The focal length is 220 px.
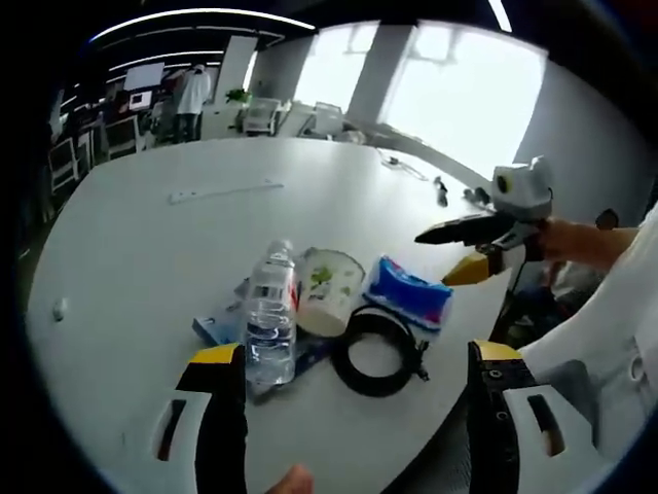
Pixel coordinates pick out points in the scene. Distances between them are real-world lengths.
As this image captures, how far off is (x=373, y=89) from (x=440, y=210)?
2.57 metres

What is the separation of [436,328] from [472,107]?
2.41 meters

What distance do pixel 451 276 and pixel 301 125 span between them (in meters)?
1.85

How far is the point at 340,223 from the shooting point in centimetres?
45.8

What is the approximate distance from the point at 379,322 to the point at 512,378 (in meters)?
0.22

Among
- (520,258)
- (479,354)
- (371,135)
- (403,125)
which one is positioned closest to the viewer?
(479,354)

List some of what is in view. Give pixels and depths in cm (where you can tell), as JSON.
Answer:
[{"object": "water bottle", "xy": [268, 313]}, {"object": "paper cup", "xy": [328, 290], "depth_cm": 21.6}, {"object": "flat blue packet", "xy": [212, 326], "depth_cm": 18.4}, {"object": "blue tissue pack", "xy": [409, 294], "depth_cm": 31.5}, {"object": "white table", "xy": [154, 258]}]

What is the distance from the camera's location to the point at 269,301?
0.615 feet

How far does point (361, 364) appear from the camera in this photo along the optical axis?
0.750 ft

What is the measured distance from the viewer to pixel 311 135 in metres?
1.91

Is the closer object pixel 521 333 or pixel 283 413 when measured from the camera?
pixel 283 413

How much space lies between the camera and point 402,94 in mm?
2132

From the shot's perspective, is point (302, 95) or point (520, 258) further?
point (302, 95)

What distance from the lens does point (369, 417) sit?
18.0 cm

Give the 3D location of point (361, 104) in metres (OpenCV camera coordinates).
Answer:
(0.151, -2.074, 2.518)

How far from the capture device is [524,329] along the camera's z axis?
118.3 centimetres

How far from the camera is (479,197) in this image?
45.36 inches

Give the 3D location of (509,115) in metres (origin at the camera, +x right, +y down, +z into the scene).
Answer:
(1.555, -1.349, 1.378)
